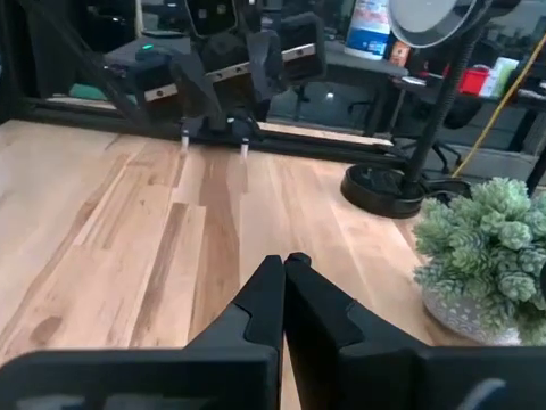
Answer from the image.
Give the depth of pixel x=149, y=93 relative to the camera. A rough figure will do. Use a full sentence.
Measured from the camera, pixel x=149, y=93 is 13 inches away.
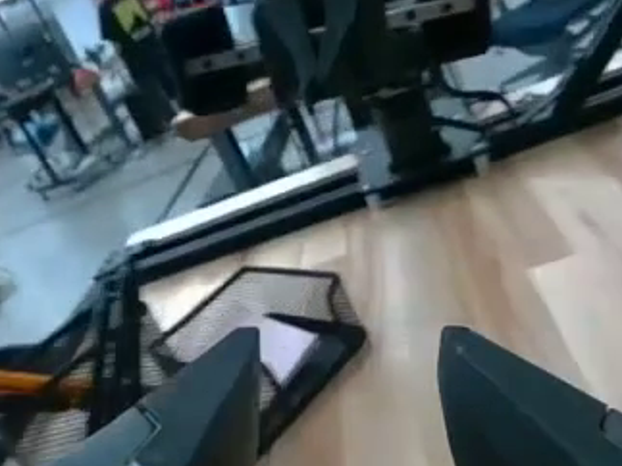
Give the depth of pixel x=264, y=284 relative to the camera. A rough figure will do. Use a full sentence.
Measured from the camera, pixel x=264, y=284 is 18 inches away.
